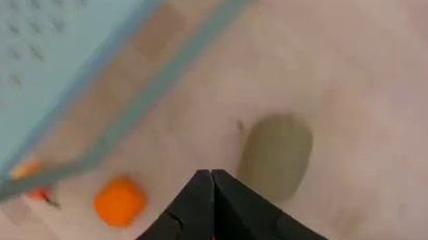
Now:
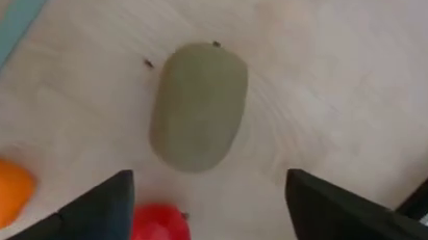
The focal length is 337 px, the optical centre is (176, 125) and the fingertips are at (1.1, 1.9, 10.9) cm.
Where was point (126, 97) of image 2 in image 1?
[221, 146]
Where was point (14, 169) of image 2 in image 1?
[134, 189]
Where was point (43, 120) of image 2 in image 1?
[160, 155]
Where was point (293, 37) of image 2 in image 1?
[351, 116]
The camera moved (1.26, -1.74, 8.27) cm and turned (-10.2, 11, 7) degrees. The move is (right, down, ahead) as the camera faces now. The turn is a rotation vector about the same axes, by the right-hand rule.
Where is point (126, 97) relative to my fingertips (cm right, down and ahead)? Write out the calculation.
Match in image 1: (221, 146)
Lens distortion: small
Without the rotation = (221, 146) rotated by (10.2, -11, -7) degrees = (155, 84)
Shift in x = 155 - 126 = 29 px
Pixels from centre = 155 - 176 = -21 px
Depth = (focal length * move right - pixels from centre * move ahead) / shift = (337 * 1.26 - (-21) * 8.27) / 29 = (424.62 - (-173.67)) / 29 = 598.29 / 29 = 20.6 cm
Right of the camera = (x - centre x) * depth / focal length = (126 - 176) * 20.6 / 337 = -3.1 cm
Down from the camera = (y - centre y) * depth / focal length = (97 - 125) * 20.6 / 337 = -1.7 cm
From the fingertips = (right, down, depth) - fingertips = (-3.1, -1.7, 20.6) - (1.1, 1.9, 10.9) = (-4.2, -3.6, 9.7) cm
Would closing now pinch that exact spot? no
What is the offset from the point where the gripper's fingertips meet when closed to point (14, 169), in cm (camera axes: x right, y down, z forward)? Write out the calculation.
Match in image 1: (134, 189)
Lens distortion: small
Without the rotation = (134, 189) rotated by (10.2, -11, -7) degrees = (72, 138)
Shift in x = 72 - 14 = 58 px
Pixels from centre = 72 - 176 = -104 px
Depth = (focal length * move right - pixels from centre * move ahead) / shift = (337 * 1.26 - (-104) * 8.27) / 58 = (424.62 - (-860.08)) / 58 = 1284.7 / 58 = 22.2 cm
Right of the camera = (x - centre x) * depth / focal length = (14 - 176) * 22.2 / 337 = -10.7 cm
Down from the camera = (y - centre y) * depth / focal length = (169 - 125) * 22.2 / 337 = 2.9 cm
From the fingertips = (right, down, depth) - fingertips = (-10.7, 2.9, 22.2) - (1.1, 1.9, 10.9) = (-11.8, 1.0, 11.3) cm
Would closing now pinch that exact spot? no
